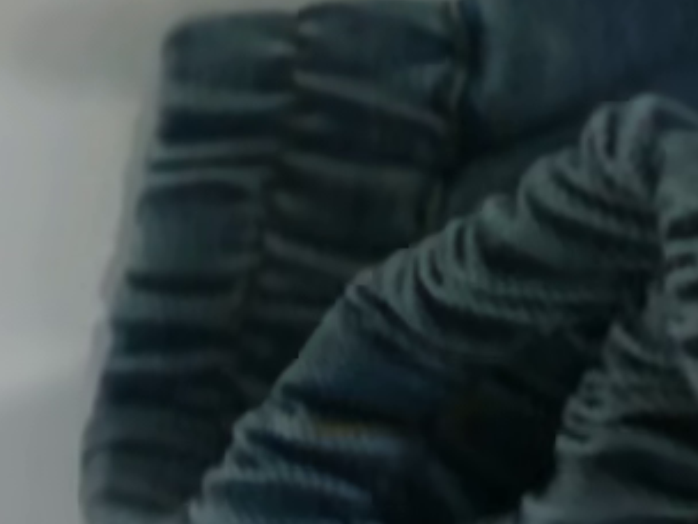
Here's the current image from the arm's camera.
1. Find the distance between the spot at 235,159 and the camera. (in inches)
Approx. 7.8 inches
2. Given the spot at 86,58 and the spot at 370,111, return the one closer to the camera.
The spot at 370,111
3. Judge whether the spot at 8,3 lies more than 4.2 inches away from the camera.
Yes
